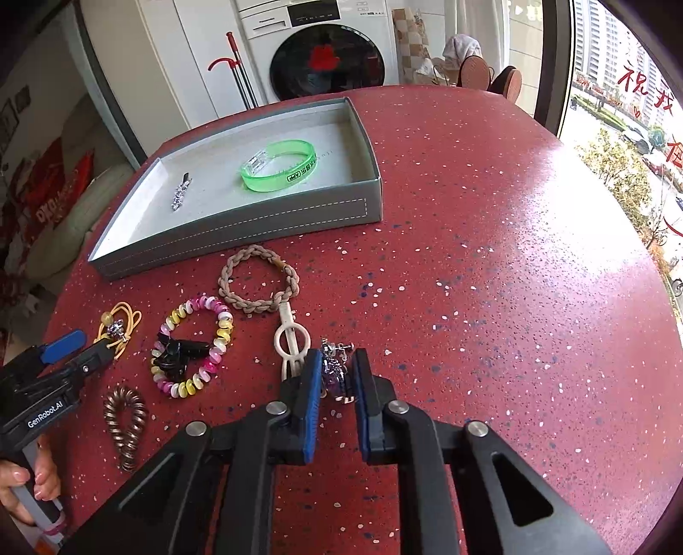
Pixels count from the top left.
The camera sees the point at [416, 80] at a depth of 0.70 m.
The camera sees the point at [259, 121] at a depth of 0.28 m.
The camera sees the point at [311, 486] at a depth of 0.10 m.
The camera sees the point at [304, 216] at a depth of 0.17 m.
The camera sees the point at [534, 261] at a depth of 0.14 m.
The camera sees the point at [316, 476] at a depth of 0.10 m.
